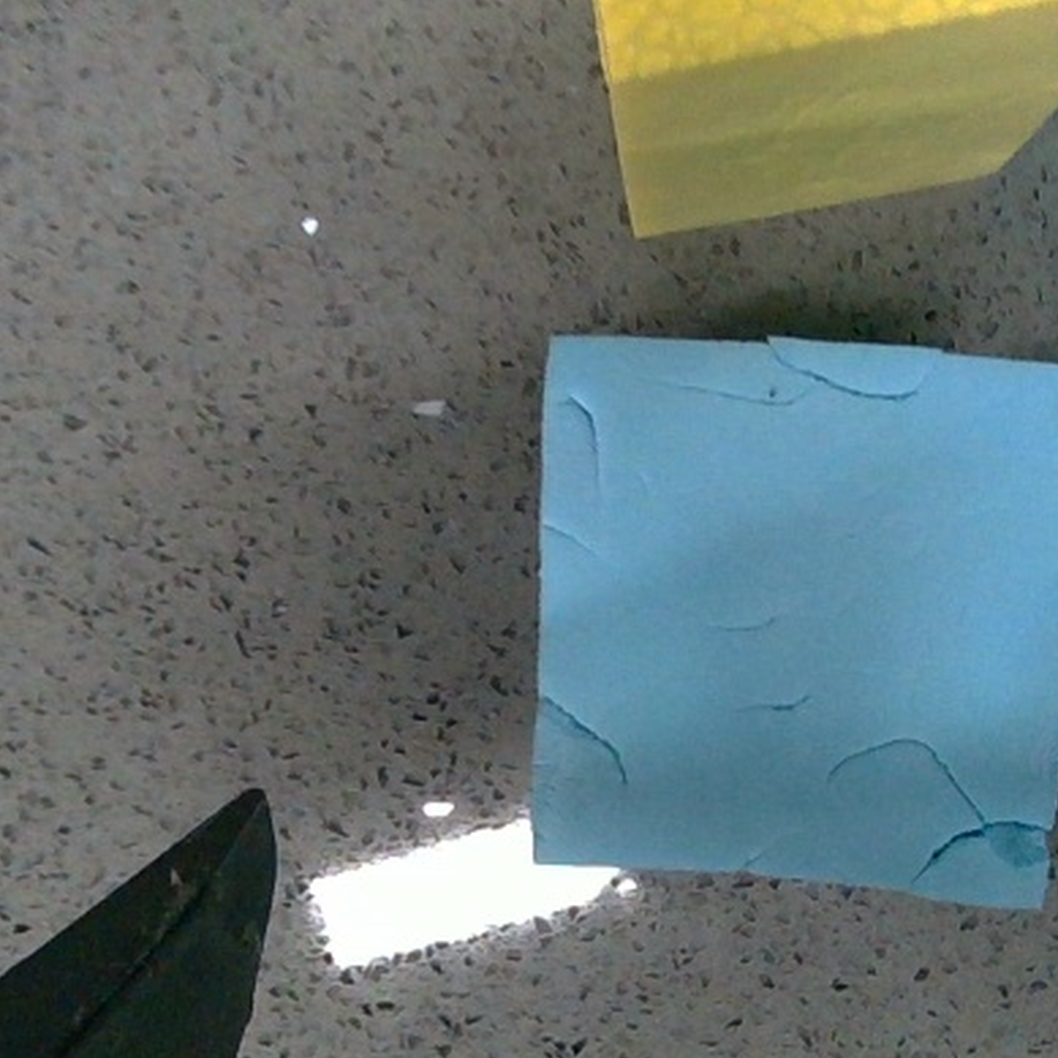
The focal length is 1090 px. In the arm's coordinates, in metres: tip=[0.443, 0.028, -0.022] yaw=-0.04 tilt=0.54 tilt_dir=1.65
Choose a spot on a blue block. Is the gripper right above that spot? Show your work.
Blue block: at (817, 548)
Spot straight below the gripper: (693, 785)
Gap right in the picture ≈ 0.013 m
Gap up in the picture ≈ 0.026 m
Picture right, in the arm's axes = (cos(yaw), sin(yaw)) = (cos(-0.04), sin(-0.04)) = (0.999, -0.040)
Picture up, in the arm's axes = (-sin(yaw), cos(yaw)) = (0.040, 0.999)
Move = gap right × picture right + gap up × picture up = 0.013 × (0.999, -0.040) + 0.026 × (0.040, 0.999) = (0.014, 0.025) m
Target = tip + move = (0.443, 0.028) + (0.014, 0.025) = (0.457, 0.053) m
Distance to move = √(0.014² + 0.025²) = 0.029 m
Lined up (within 0.02 m)? 0.029 ≥ 0.02, so no
